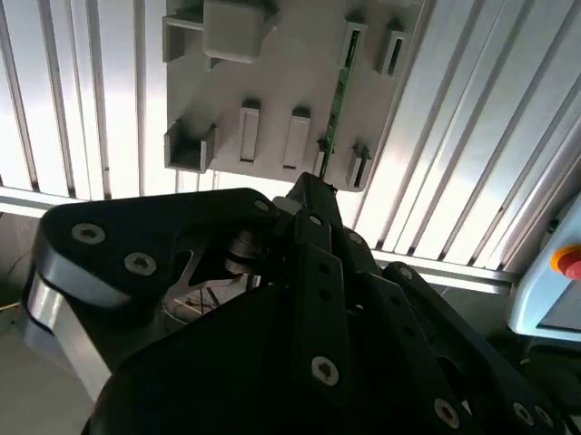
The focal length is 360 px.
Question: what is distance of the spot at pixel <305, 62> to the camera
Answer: Seen from the camera, the spot at pixel <305, 62> lies at a depth of 31.4cm.

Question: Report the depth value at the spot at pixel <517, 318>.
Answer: The camera's distance to the spot at pixel <517, 318> comes out to 42.8cm.

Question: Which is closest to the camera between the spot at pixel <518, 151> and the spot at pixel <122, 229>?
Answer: The spot at pixel <518, 151> and the spot at pixel <122, 229> differ in depth, and the closer of them is the spot at pixel <122, 229>.

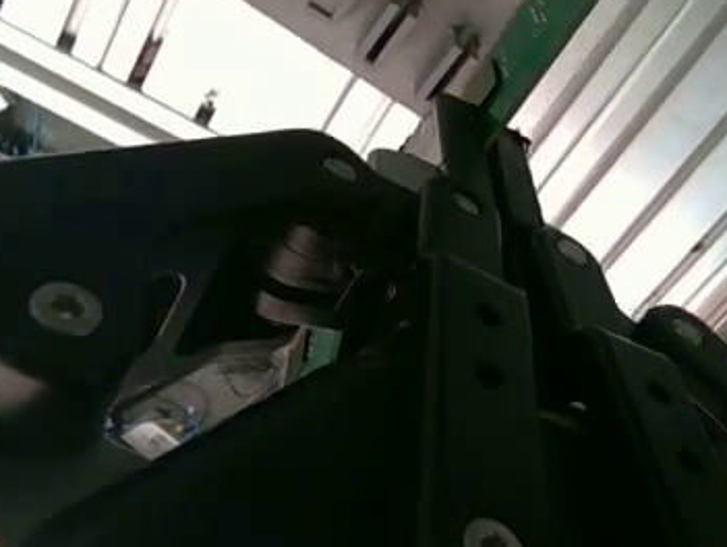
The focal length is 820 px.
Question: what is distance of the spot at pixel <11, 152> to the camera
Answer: Seen from the camera, the spot at pixel <11, 152> lies at a depth of 138.3cm.

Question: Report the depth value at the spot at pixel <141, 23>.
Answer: The camera's distance to the spot at pixel <141, 23> comes out to 41.7cm.

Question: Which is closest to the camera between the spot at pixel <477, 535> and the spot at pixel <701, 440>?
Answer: The spot at pixel <477, 535> and the spot at pixel <701, 440> differ in depth, and the closer of them is the spot at pixel <477, 535>.

